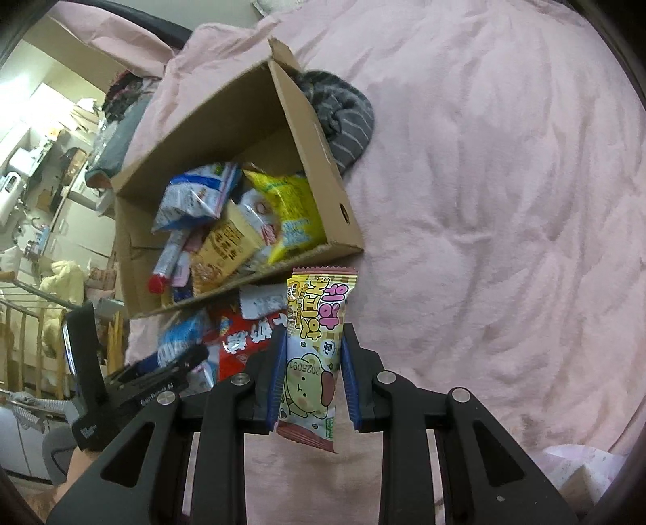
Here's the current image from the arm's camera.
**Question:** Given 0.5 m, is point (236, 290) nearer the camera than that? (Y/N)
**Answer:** Y

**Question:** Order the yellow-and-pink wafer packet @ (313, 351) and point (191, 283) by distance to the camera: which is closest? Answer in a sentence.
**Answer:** The yellow-and-pink wafer packet @ (313, 351) sits closer.

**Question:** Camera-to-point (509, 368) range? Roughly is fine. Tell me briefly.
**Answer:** Roughly 0.12 m from the viewpoint.

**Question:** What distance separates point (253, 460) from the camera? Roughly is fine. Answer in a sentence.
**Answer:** Point (253, 460) sits about 0.19 m away.

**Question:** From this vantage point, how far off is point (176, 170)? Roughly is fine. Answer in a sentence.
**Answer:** That's 0.27 m.

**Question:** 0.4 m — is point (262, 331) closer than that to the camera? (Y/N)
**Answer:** Y

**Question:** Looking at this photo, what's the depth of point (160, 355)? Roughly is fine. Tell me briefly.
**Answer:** Looks like 0.23 m.

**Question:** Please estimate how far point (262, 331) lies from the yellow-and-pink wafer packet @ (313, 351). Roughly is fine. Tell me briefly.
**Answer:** Looks like 0.09 m.

